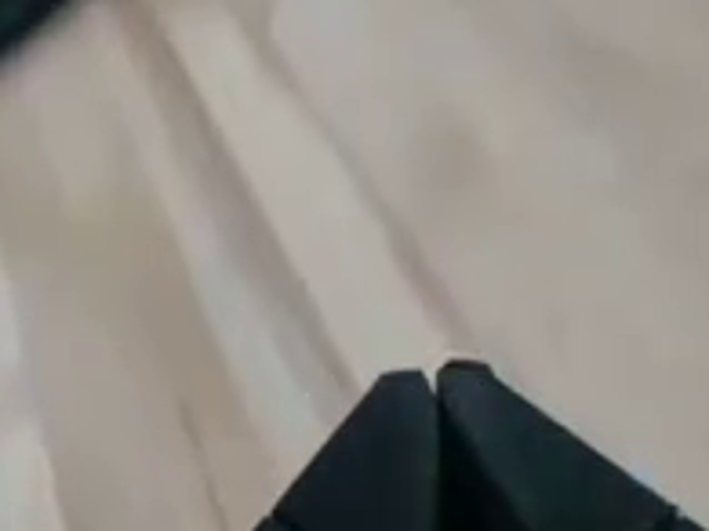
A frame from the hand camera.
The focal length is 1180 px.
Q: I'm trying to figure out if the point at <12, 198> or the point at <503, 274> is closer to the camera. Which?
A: the point at <503, 274>
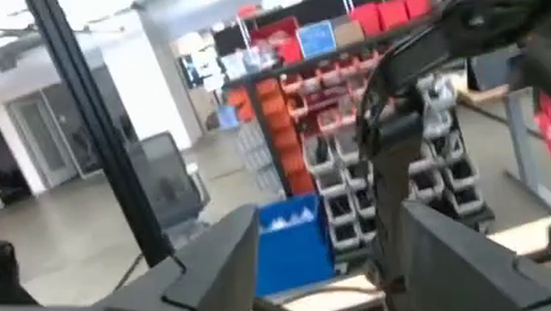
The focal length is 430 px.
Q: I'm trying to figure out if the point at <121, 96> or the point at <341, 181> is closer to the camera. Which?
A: the point at <341, 181>
